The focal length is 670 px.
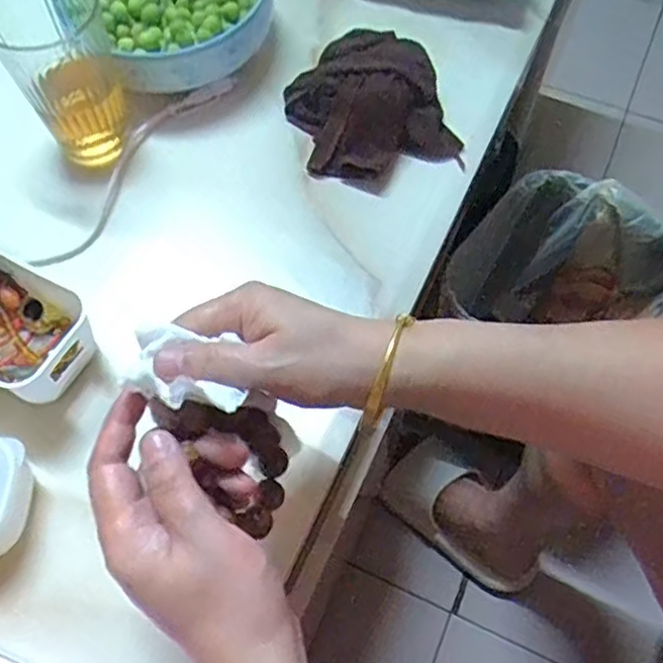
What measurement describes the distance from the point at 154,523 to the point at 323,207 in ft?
1.076

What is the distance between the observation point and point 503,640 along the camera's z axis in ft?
2.682

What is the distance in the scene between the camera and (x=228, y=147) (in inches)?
23.27

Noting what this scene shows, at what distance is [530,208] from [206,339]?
0.531 meters

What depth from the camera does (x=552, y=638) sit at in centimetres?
81.9

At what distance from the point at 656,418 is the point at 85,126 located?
1.547 ft

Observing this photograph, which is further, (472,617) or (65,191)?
(472,617)

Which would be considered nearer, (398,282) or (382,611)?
(398,282)

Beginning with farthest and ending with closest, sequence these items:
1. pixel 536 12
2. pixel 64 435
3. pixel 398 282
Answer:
1. pixel 536 12
2. pixel 398 282
3. pixel 64 435

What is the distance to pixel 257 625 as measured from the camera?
29.1 cm

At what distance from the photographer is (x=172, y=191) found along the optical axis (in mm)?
576

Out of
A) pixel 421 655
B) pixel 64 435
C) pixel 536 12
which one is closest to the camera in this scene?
pixel 64 435

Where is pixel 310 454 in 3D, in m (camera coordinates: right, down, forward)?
(-0.015, 0.086, 0.469)

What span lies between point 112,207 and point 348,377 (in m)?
0.330

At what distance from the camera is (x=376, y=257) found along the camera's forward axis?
547 mm

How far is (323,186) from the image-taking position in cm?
57.5

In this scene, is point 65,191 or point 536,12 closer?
point 65,191

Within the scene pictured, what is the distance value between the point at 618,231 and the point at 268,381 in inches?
21.73

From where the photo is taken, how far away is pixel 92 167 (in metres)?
0.576

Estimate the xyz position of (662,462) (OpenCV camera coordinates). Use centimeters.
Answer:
(17.4, 6.9, 35.2)

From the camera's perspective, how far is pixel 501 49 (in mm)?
667

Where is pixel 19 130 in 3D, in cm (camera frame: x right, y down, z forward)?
(-28.0, -18.0, 60.0)

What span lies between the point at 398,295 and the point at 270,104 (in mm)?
221
